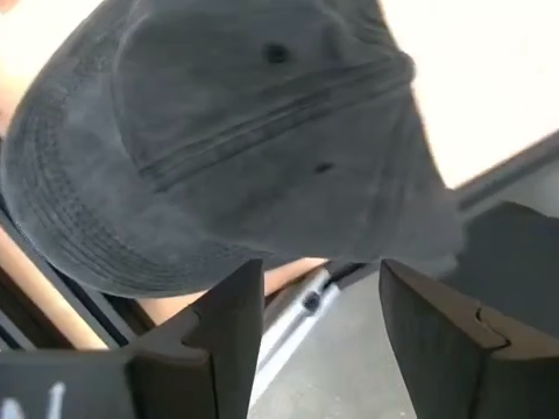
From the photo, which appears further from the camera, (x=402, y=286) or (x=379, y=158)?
(x=379, y=158)

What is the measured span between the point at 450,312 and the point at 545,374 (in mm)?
25

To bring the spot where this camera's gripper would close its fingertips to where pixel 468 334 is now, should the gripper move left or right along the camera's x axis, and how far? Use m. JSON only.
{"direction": "right", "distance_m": 0.019}

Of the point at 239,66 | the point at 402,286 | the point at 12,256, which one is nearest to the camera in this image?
the point at 402,286

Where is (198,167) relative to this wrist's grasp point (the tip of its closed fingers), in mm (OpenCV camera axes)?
(-53, -41, 77)

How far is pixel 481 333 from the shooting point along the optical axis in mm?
62

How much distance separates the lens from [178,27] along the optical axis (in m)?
0.167

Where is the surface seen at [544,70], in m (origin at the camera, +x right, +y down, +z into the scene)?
(0.144, -0.076, 0.200)

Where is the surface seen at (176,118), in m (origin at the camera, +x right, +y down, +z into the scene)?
(-0.048, -0.043, 0.179)

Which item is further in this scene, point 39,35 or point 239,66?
point 39,35

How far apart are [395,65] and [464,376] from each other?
0.167 metres

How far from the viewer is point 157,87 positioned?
174 millimetres

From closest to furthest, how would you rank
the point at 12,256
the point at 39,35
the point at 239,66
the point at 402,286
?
the point at 402,286 → the point at 239,66 → the point at 39,35 → the point at 12,256

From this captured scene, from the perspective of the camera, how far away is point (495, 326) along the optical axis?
65 mm

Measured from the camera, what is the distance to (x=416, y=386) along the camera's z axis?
0.270 ft

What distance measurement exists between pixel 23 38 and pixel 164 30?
3.88 inches

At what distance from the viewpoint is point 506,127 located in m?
0.210

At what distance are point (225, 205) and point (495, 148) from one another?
0.158m

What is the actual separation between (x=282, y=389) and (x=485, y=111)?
0.727ft

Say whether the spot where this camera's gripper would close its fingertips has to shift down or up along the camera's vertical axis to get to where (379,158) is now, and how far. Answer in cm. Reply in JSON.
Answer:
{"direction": "up", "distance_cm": 4.7}

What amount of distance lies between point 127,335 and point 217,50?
0.196m

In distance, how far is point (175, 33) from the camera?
167 millimetres

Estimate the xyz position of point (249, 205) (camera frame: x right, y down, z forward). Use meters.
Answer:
(-0.015, -0.002, 0.193)

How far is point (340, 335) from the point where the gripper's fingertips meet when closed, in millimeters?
151

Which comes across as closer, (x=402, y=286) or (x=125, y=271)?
(x=402, y=286)

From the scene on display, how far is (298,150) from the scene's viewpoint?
18.8 cm

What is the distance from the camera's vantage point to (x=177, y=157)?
0.605ft
